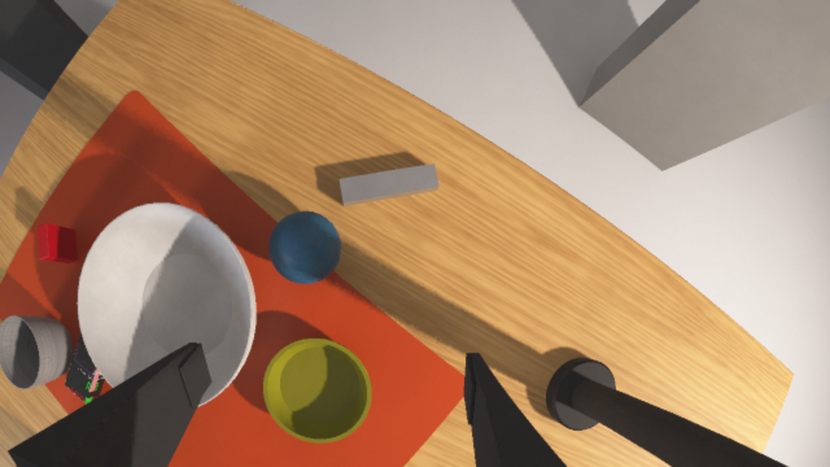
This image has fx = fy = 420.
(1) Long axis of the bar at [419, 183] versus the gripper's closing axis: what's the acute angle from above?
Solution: 11°
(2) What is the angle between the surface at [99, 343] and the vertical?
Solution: 13°
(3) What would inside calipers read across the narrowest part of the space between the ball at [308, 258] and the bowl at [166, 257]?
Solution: 25mm
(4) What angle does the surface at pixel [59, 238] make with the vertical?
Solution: 0°
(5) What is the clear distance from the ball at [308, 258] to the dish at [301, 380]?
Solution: 56mm
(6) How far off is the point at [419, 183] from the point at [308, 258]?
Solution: 152mm
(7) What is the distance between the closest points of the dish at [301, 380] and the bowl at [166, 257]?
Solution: 27mm
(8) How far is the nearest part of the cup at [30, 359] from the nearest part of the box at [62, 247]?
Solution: 73mm
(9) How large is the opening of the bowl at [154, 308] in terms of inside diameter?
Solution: 206mm
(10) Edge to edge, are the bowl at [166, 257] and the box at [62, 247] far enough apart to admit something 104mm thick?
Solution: nope
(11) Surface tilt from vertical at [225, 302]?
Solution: 88°
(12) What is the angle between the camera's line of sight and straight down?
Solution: 10°
